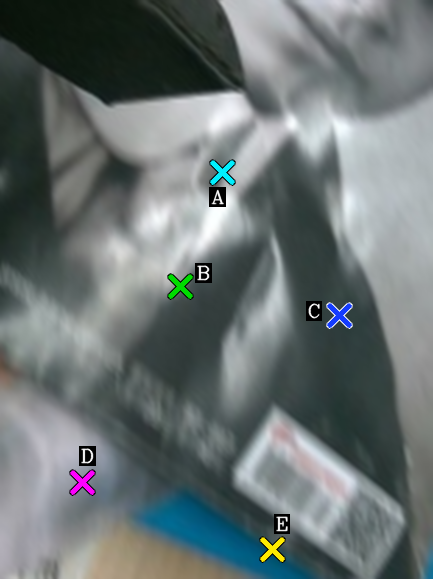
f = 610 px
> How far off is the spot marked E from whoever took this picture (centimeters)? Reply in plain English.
Approximately 12.0 cm.
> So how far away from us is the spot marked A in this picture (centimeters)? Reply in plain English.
The depth is 12.1 cm.
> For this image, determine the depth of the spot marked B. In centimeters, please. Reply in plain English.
11.1 cm from the camera.
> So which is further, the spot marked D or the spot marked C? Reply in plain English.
The spot marked C is deeper.
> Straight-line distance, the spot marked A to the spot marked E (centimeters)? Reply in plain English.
Roughly 7.6 cm in a straight line.
